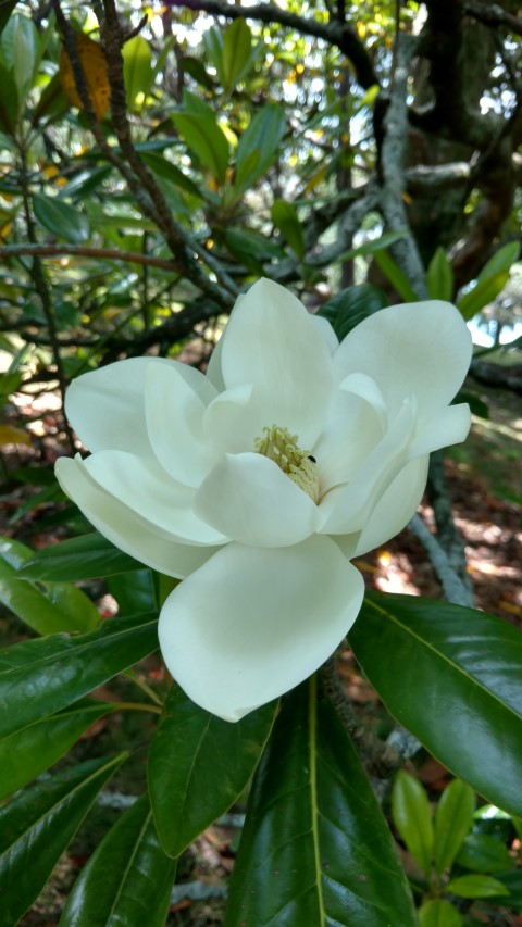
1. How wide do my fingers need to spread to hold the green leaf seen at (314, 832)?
~0.069 metres
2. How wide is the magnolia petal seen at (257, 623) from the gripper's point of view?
~0.094 metres
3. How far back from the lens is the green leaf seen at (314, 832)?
~0.373 metres
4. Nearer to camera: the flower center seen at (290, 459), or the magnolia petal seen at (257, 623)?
The magnolia petal
